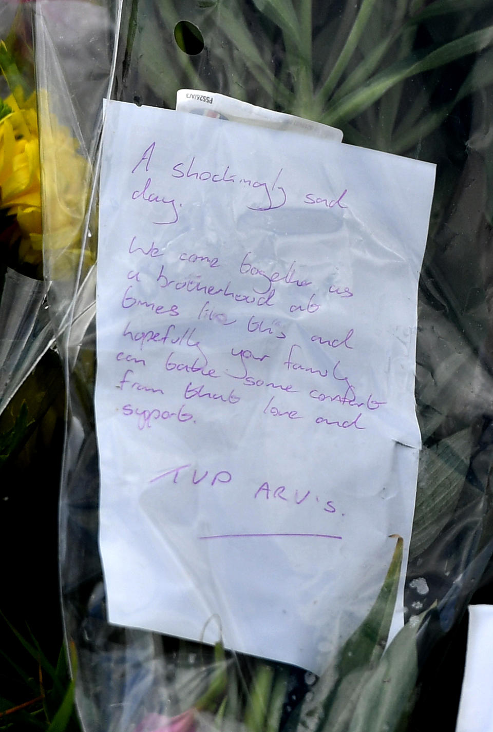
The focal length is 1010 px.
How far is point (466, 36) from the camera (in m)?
0.337
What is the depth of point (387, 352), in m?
0.330
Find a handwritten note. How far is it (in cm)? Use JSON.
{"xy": [254, 378], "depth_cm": 32.6}
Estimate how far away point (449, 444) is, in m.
0.334
